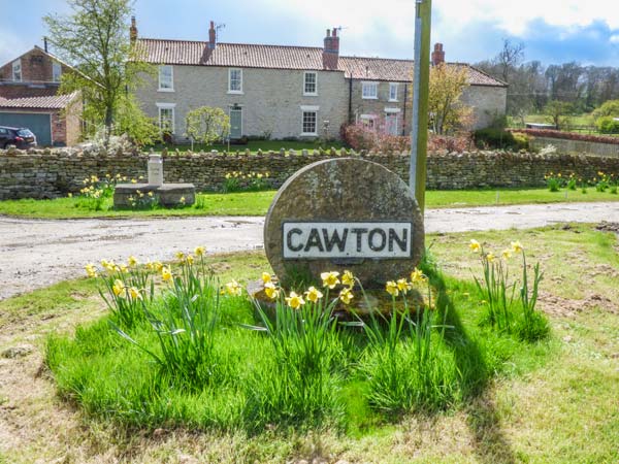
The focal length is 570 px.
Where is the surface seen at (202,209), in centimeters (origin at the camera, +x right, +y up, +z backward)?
(-266, 55, -1427)

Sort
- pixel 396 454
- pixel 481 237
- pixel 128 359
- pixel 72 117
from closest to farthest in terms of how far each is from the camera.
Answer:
pixel 396 454, pixel 128 359, pixel 481 237, pixel 72 117

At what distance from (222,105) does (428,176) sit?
24.2 metres

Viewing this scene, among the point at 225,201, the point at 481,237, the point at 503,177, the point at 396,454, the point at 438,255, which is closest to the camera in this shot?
the point at 396,454

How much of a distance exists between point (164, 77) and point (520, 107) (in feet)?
167

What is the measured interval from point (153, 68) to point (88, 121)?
13.6 ft

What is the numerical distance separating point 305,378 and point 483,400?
117 centimetres

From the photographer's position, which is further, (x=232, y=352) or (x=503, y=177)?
(x=503, y=177)

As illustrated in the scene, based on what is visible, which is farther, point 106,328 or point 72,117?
point 72,117

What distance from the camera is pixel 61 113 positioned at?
27.5 m

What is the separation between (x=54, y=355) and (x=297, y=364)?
186 centimetres

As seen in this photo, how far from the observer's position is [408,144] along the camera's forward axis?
2719cm

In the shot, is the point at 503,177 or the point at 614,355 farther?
the point at 503,177

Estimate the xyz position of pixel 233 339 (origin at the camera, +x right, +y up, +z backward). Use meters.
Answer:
(-0.56, -0.79, -4.21)

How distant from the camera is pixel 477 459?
3121 millimetres

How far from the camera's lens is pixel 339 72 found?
42688 millimetres

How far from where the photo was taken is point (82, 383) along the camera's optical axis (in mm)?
3703

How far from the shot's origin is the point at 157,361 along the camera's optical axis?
3.78 metres

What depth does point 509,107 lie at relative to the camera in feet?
240

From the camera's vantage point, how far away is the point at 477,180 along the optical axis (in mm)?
21609

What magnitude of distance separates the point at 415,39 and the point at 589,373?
4399 mm

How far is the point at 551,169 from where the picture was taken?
76.0 ft

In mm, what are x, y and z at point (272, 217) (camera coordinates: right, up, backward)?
(-322, 132, -5031)
